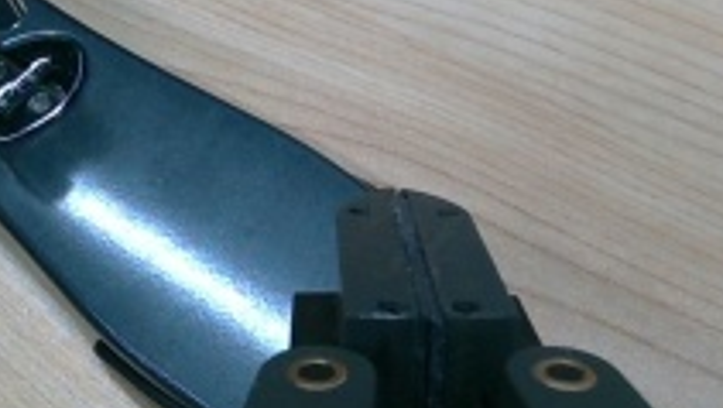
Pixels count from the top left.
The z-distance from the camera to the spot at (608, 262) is 13 centimeters.
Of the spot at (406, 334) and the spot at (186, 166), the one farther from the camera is the spot at (186, 166).
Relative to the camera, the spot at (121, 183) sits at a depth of 13 centimeters.
